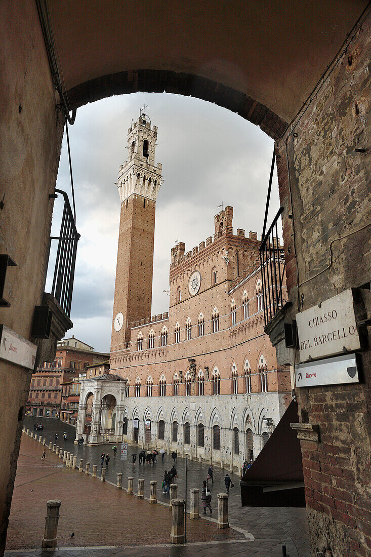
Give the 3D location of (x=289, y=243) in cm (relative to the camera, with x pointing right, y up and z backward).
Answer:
(129, 43, -451)

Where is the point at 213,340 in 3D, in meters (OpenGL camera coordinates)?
(1.96, -4.38, -25.64)

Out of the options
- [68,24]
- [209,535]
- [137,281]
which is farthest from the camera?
[137,281]

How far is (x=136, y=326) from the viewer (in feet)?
125

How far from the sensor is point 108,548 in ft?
20.5

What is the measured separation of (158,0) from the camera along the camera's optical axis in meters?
3.77

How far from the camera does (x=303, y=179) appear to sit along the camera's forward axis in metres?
4.20

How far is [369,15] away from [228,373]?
21.5 metres

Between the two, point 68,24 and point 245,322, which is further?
point 245,322

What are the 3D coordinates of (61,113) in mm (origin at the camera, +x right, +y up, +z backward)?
(-1598, 2130, -4684)

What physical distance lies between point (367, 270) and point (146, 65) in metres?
3.86

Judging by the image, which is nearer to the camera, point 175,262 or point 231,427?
point 231,427

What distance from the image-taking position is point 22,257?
3516 millimetres

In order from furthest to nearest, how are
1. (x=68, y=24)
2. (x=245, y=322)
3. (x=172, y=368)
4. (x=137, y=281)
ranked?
(x=137, y=281) > (x=172, y=368) > (x=245, y=322) > (x=68, y=24)

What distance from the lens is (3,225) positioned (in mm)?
2852

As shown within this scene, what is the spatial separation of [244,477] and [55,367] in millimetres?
58687

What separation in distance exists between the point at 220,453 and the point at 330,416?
21294 mm

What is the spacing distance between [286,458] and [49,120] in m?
5.13

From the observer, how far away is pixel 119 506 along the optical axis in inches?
434

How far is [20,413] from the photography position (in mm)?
3893

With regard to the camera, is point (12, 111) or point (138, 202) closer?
point (12, 111)

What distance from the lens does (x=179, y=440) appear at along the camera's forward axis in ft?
90.2

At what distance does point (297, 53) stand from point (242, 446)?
64.9 ft
